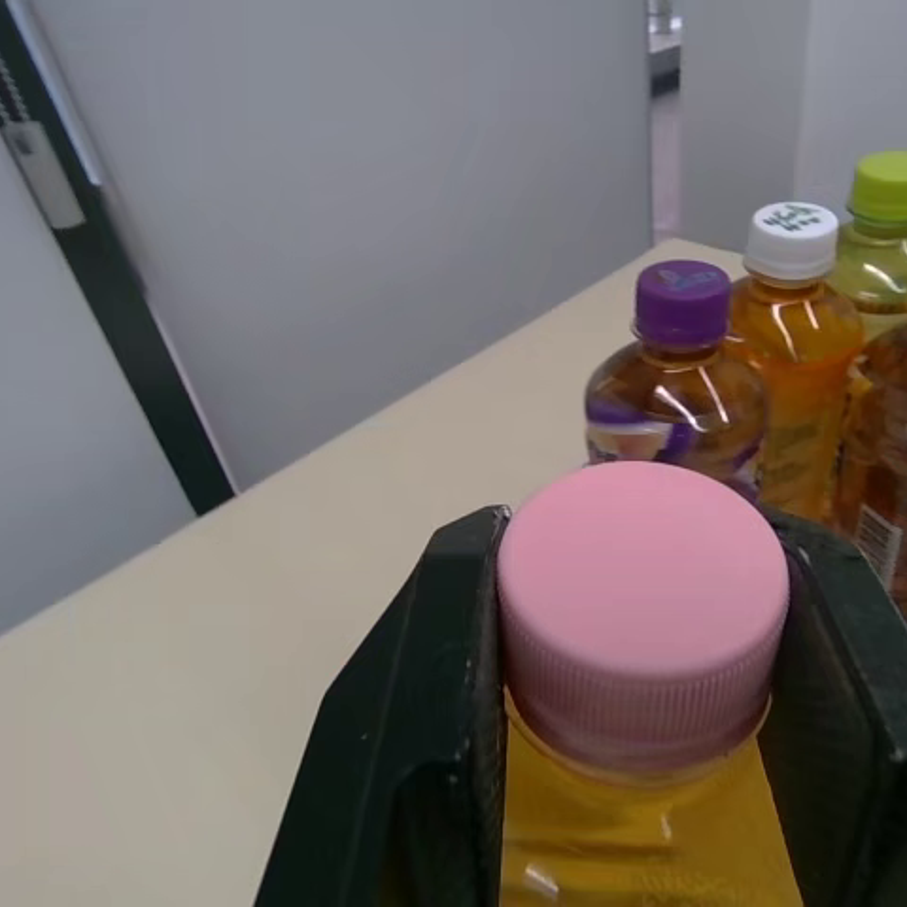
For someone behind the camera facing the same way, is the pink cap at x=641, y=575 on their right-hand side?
Yes
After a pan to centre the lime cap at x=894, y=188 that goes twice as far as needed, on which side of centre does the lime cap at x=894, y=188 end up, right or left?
Left
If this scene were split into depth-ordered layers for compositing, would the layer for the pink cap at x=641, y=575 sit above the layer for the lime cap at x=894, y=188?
Yes
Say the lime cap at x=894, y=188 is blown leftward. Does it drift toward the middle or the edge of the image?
The middle
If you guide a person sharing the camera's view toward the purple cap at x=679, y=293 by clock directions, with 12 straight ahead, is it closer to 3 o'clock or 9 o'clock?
3 o'clock
